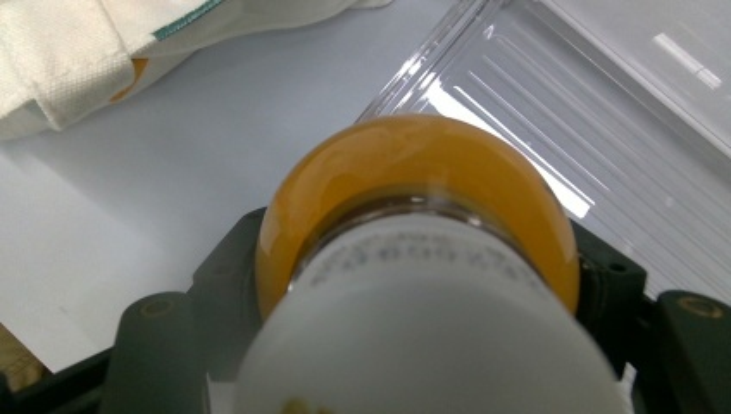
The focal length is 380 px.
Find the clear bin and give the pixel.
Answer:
(604, 111)

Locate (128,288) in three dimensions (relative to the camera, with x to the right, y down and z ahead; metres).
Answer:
(-0.141, 0.049, 0.223)

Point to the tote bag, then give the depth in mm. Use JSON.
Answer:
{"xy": [69, 52], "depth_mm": 96}

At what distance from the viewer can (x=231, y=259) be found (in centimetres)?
8.2

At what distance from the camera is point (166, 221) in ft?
0.710

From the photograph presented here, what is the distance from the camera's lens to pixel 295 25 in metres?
0.197

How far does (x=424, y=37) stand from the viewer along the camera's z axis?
0.191 metres

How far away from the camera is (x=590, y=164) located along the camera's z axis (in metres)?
0.189

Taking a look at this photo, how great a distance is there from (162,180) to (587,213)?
0.232m

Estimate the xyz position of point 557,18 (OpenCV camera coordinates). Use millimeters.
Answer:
(96, -94, 183)

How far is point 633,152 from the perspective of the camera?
7.32 inches

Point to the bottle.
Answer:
(414, 250)

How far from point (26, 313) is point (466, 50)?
0.996 feet

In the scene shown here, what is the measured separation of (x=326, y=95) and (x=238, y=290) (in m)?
0.146

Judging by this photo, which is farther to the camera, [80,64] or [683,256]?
[683,256]

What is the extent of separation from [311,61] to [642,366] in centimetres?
18.6

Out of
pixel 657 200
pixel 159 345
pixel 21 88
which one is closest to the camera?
pixel 159 345

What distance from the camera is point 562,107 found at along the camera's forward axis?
187mm

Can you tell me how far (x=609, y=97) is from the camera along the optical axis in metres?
0.185

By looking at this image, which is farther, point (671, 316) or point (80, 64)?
point (80, 64)
